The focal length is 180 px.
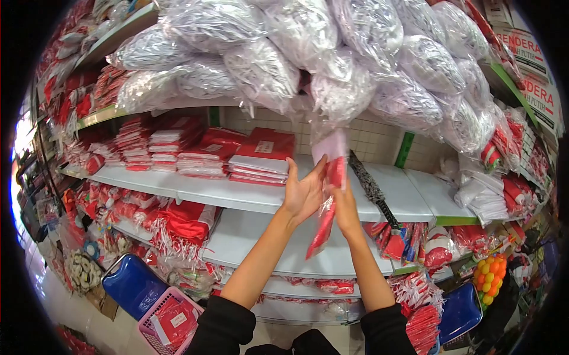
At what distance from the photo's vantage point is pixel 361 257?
1.024 feet

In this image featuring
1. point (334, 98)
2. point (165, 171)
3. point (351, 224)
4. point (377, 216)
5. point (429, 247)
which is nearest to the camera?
point (334, 98)

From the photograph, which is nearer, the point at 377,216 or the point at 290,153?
the point at 377,216

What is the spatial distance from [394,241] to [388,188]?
0.26 metres

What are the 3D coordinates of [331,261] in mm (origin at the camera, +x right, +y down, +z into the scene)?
(175, 362, 727)

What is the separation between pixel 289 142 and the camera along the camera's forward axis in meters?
0.67

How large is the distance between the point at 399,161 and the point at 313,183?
2.064 ft

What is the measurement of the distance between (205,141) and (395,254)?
0.98m

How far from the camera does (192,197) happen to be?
493 mm

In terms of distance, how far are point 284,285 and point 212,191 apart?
750mm

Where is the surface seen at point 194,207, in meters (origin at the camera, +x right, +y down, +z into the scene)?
(-0.434, 0.126, 0.723)

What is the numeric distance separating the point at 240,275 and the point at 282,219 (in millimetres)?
134

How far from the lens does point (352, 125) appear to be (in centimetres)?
71.4

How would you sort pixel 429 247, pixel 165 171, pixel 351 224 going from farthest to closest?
pixel 429 247
pixel 165 171
pixel 351 224

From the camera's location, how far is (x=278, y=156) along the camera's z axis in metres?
0.59

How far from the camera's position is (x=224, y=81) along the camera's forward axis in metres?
0.25

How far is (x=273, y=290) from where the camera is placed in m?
0.96

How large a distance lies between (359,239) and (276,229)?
0.524ft

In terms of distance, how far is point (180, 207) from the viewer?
0.68 m

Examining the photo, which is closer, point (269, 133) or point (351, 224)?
point (351, 224)

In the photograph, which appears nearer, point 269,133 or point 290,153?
point 290,153

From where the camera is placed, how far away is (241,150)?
0.59 meters

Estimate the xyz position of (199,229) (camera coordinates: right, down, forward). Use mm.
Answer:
(-379, 208, 657)
